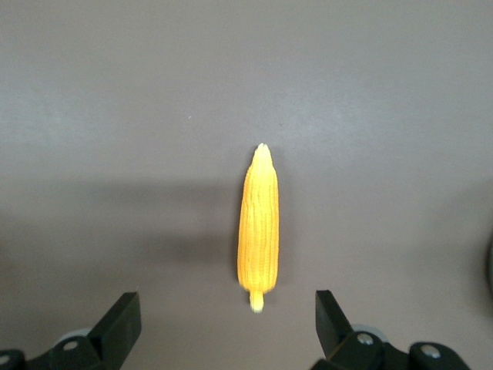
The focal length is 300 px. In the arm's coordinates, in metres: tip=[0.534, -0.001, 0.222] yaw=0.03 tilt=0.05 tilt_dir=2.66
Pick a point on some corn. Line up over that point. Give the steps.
Corn: at (259, 220)
Going straight down, the gripper lands at: (243, 223)
Offset right in the image ≈ 0.019 m
Offset up in the image ≈ 0.005 m
Image right, in the arm's axes = (cos(yaw), sin(yaw)) = (cos(0.03), sin(0.03)) = (1.000, 0.030)
Image up, in the arm's axes = (-sin(yaw), cos(yaw)) = (-0.030, 1.000)
Move = offset right × image right + offset up × image up = 0.019 × (1.000, 0.030) + 0.005 × (-0.030, 1.000) = (0.019, 0.006) m
Goal = tip + move = (0.534, -0.001) + (0.019, 0.006) = (0.553, 0.005) m
Length of the move = √(0.019² + 0.006²) = 0.01992 m
Already lined up (within 0.02 m)? 0.01992 < 0.02, so yes
